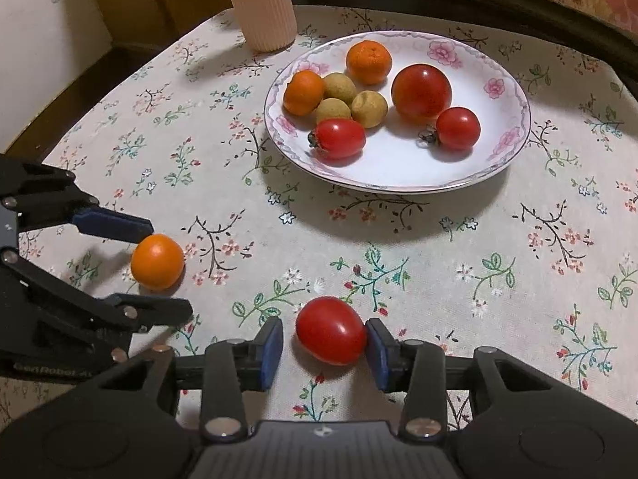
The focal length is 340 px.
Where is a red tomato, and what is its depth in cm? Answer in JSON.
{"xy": [331, 330], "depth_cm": 13.2}
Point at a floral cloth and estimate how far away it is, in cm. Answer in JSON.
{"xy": [551, 262], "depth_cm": 16.6}
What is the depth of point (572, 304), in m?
0.151
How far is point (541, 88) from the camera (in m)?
0.230
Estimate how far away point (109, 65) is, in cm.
84.1
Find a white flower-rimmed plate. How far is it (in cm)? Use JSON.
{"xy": [394, 163], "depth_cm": 20.9}
